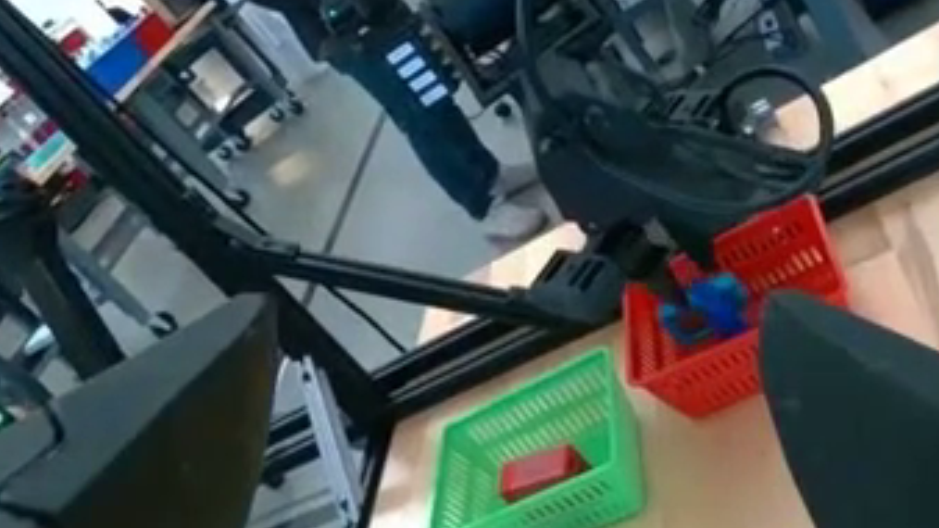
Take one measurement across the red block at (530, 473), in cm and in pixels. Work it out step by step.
Physical size ≈ 5.9 cm
Opposite edges: (500, 486), (578, 455)
Size in the image = √((578 - 500)² + (486 - 455)²) = 84 px
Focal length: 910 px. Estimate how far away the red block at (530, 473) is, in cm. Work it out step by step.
Distance from the camera = focal length · physical size / size in the image = 910 · 5.9 / 84 = 63.9 cm
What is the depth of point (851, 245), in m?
0.643
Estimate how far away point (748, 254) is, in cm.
65.5
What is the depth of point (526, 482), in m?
0.604
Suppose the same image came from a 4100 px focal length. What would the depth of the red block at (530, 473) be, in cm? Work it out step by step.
Distance from the camera = focal length · physical size / size in the image = 4100 · 5.9 / 84 = 288.0 cm
